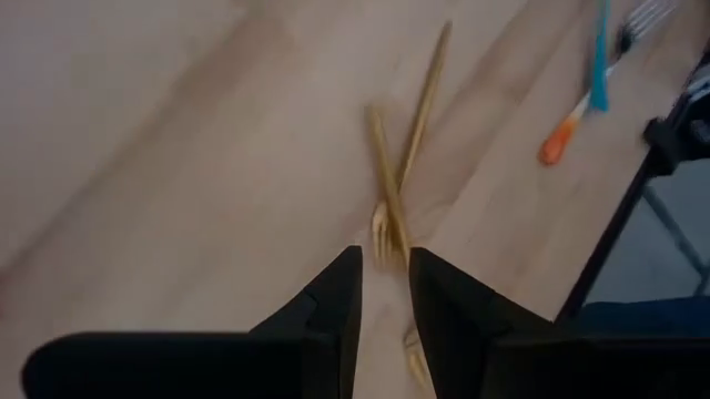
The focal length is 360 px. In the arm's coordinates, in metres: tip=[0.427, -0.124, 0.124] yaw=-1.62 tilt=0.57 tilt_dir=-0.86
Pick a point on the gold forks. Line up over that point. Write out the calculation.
Gold forks: pixel (393, 186)
Going straight down, the gripper lands at: (290, 239)
Gap right in the picture ≈ 0.068 m
Gap up in the picture ≈ 0.034 m
Picture right, in the arm's axes = (cos(yaw), sin(yaw)) = (cos(-1.62), sin(-1.62)) = (-0.049, -0.999)
Picture up, in the arm's axes = (-sin(yaw), cos(yaw)) = (0.999, -0.049)
Move = gap right * picture right + gap up * picture up = 0.068 * (-0.049, -0.999) + 0.034 * (0.999, -0.049) = (0.031, -0.070) m
Goal = tip + move = (0.427, -0.124) + (0.031, -0.070) = (0.458, -0.194) m
Distance to move = sqrt(0.031^2 + (-0.070)^2) = 0.077 m
Already lined up (within 0.02 m)? 0.077 >= 0.02, so no
